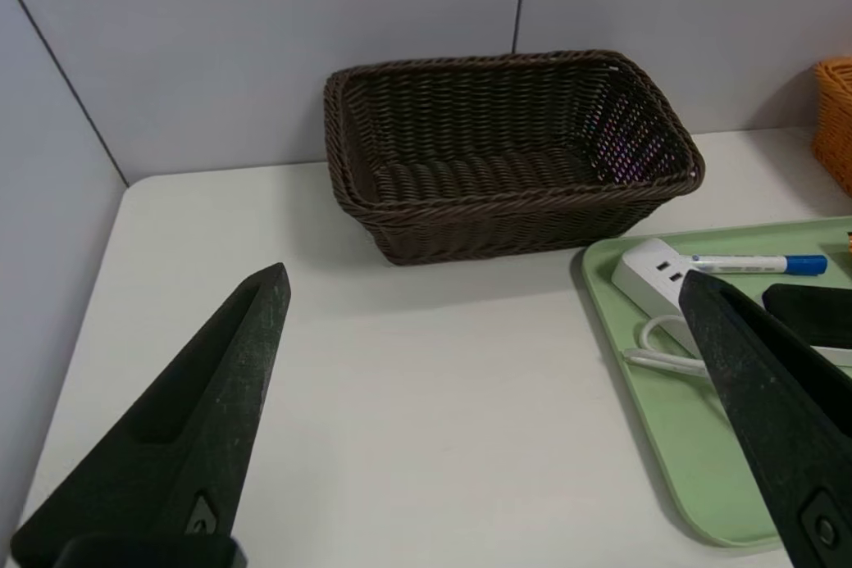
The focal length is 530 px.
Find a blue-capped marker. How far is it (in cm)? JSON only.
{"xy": [805, 265], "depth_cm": 46.4}
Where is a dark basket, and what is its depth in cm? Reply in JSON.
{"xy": [506, 154], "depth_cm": 55.8}
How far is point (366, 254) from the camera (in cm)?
48.3
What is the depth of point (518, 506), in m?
0.348
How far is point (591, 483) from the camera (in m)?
0.358
